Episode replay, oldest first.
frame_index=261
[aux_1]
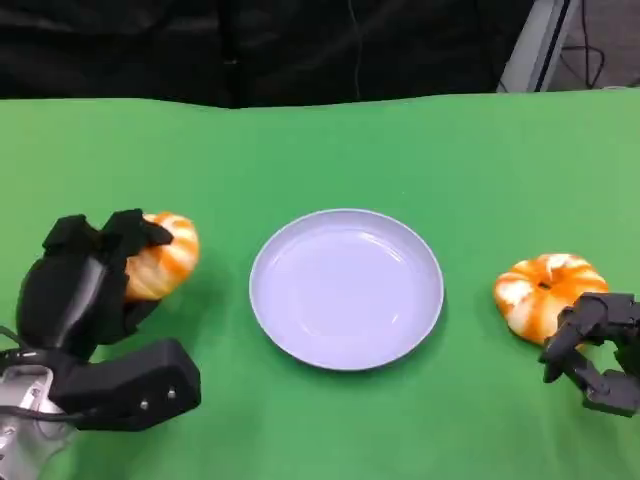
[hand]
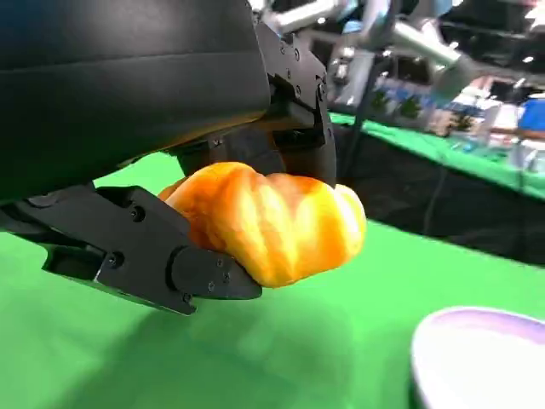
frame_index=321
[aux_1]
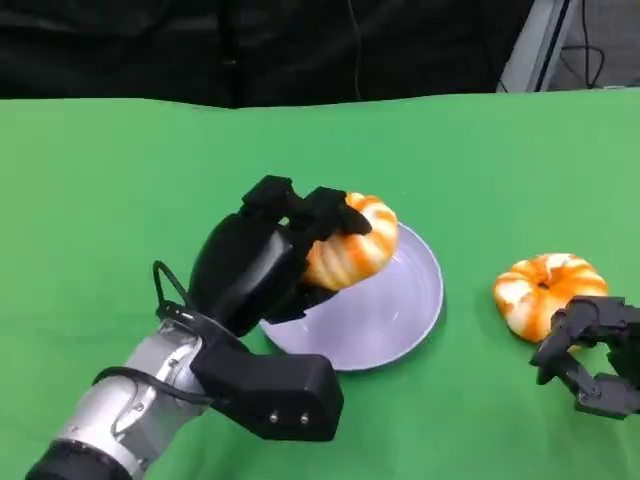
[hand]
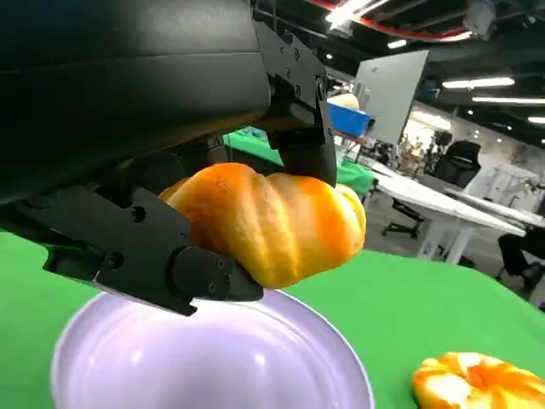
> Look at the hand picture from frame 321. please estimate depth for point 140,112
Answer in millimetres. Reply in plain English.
The depth of point 140,112 is 63 mm.
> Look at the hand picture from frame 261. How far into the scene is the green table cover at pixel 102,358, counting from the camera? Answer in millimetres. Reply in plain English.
From where the picture was taken, the green table cover at pixel 102,358 is about 162 mm away.
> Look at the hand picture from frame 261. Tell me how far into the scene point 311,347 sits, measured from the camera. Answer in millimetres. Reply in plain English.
Point 311,347 lies at roughly 202 mm from the camera.
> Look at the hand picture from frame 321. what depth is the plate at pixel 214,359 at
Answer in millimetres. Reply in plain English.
Along the camera's viewing axis, the plate at pixel 214,359 is 237 mm out.
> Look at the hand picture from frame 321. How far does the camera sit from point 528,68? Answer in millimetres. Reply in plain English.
The estimated depth of point 528,68 from the camera is 4721 mm.
